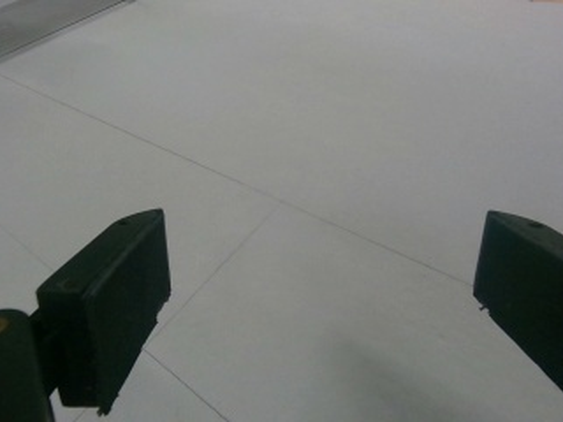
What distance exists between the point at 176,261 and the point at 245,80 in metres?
0.165

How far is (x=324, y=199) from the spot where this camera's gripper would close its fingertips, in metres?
0.087

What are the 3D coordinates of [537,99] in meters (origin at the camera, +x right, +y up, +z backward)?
(0.159, 0.069, -0.234)

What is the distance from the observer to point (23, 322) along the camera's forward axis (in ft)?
0.205

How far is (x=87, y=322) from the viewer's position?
0.064 m

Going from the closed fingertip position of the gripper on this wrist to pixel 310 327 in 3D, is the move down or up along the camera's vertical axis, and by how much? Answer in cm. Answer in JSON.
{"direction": "down", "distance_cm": 4.0}

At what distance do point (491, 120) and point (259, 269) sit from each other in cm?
16.6

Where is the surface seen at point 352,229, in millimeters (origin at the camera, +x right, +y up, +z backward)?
(34, -9, -182)

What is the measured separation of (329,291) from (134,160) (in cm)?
14.9

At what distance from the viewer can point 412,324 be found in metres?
0.147

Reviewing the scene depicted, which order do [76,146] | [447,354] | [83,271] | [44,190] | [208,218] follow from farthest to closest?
[76,146], [44,190], [208,218], [447,354], [83,271]

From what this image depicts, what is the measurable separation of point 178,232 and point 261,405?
3.68 inches

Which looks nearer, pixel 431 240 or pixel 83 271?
pixel 83 271

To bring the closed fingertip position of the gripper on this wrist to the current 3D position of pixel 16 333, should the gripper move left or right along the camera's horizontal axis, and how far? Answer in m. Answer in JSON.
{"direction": "left", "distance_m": 0.052}

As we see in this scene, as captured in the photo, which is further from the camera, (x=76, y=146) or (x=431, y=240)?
(x=76, y=146)

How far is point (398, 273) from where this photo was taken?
0.534 feet

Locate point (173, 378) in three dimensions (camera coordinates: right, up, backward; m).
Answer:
(-0.040, -0.063, -0.143)

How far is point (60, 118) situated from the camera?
28.1cm

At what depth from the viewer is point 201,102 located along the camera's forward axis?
274mm

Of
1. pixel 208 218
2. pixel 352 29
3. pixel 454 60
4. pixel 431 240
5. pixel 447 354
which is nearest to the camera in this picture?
pixel 447 354

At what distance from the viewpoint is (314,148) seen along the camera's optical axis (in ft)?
0.741

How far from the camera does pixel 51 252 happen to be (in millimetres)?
193

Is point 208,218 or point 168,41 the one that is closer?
point 208,218

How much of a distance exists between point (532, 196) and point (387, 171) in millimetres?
70

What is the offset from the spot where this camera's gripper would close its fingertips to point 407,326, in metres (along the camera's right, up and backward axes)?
(0.038, -0.038, -0.035)

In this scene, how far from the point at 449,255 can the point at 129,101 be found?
0.245 meters

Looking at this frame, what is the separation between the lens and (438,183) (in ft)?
0.642
